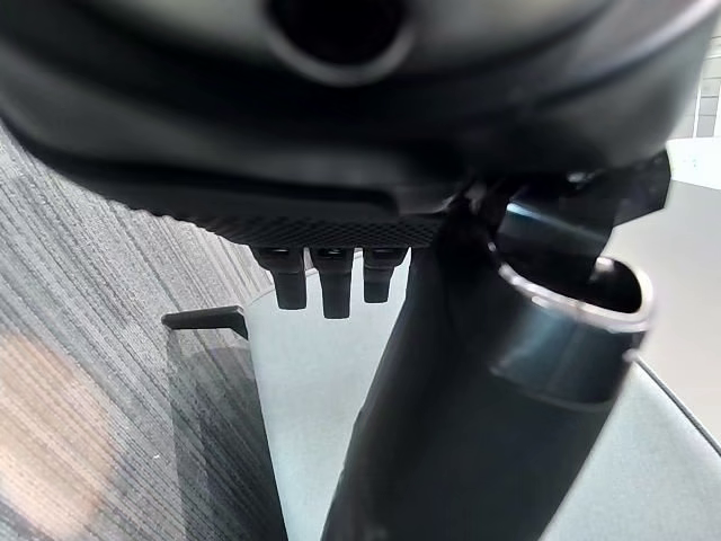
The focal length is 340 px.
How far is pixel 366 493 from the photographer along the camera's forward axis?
76mm

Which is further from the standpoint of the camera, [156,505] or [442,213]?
[156,505]

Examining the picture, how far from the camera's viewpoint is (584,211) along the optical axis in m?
0.057

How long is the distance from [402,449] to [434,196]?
5.0cm

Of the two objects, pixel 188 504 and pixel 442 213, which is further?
pixel 188 504

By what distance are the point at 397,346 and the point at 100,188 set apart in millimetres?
61

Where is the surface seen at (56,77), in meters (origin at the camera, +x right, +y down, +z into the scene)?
(-0.043, -0.028, 0.045)

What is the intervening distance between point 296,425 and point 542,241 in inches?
18.48

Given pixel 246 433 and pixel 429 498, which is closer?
pixel 429 498

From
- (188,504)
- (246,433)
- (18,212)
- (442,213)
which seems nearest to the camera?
(442,213)

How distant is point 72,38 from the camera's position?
4.1 cm

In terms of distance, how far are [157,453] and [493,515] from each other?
23.77 inches

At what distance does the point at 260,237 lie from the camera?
86 millimetres

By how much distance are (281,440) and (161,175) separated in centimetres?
47.1

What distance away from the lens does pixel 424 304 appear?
0.204 ft

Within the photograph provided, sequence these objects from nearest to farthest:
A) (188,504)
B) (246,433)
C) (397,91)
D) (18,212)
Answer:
(397,91) → (18,212) → (188,504) → (246,433)

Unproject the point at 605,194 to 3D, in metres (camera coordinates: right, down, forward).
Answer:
(0.039, -0.015, 0.058)

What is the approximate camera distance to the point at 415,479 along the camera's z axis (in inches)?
2.66

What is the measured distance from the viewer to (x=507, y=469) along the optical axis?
61 millimetres

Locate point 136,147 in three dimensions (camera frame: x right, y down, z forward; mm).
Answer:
(-36, -21, 52)

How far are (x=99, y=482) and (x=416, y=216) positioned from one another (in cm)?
54.9

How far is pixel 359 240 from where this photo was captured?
9.0 cm

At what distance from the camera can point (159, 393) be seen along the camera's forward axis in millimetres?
543
